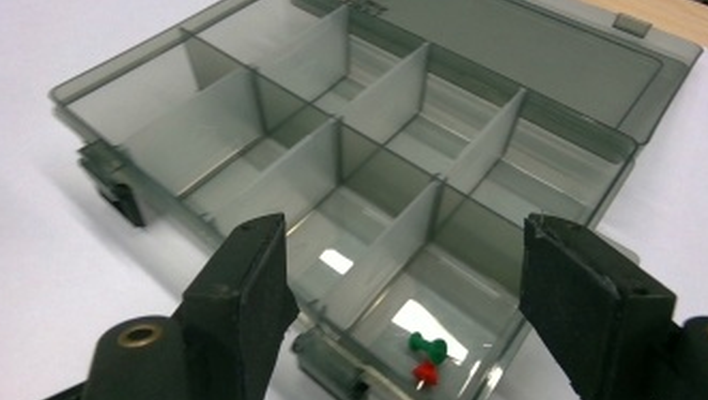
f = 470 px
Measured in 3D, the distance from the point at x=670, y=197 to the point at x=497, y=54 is 121 millimetres.
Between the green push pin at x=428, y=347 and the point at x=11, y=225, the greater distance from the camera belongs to the point at x=11, y=225.
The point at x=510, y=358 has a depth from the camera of 126 millimetres.
